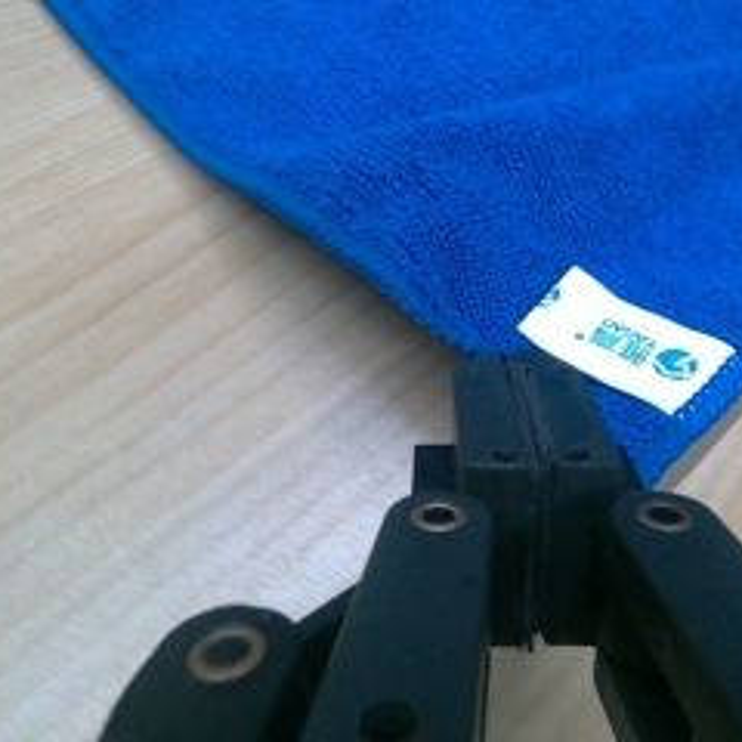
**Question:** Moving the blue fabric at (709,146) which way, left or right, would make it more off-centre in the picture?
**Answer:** Right.

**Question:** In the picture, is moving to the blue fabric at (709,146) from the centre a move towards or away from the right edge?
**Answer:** Towards.

